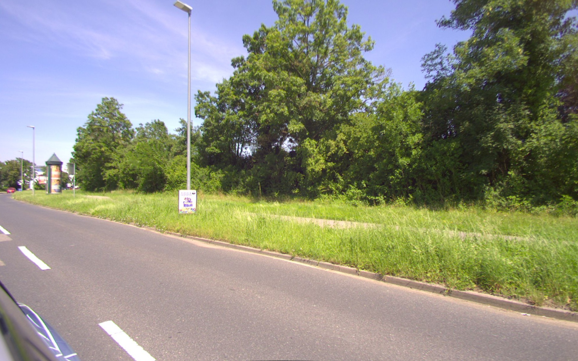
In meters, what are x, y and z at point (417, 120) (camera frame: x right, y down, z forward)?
(8.19, -3.53, 18.51)

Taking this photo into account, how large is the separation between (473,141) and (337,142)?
26.0ft

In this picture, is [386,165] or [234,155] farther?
[234,155]

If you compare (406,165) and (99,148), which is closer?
(406,165)

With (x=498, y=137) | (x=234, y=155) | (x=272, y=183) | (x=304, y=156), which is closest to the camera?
(x=498, y=137)

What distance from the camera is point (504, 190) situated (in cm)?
1470

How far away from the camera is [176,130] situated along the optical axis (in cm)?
4517

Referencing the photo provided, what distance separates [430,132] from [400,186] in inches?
134

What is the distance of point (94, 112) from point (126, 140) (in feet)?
23.1

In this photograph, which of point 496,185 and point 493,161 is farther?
point 496,185

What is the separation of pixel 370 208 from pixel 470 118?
6.75 metres

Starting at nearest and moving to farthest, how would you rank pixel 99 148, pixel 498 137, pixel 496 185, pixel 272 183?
1. pixel 498 137
2. pixel 496 185
3. pixel 272 183
4. pixel 99 148

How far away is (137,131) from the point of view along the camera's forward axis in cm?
5091

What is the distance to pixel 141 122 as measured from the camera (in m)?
52.4

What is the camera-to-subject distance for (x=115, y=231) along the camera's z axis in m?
9.77

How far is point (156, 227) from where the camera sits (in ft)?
35.3

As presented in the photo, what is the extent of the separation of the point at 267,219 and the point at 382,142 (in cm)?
1437

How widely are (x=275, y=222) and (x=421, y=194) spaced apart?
1148 cm

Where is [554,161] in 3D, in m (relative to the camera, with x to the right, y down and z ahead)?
(12.09, -0.80, 13.46)

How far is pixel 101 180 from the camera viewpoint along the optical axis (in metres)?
61.5

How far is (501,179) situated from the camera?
48.5 feet

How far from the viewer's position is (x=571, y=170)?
13.2 meters

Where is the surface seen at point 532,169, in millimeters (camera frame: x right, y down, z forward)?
(12141, -472, 14691)
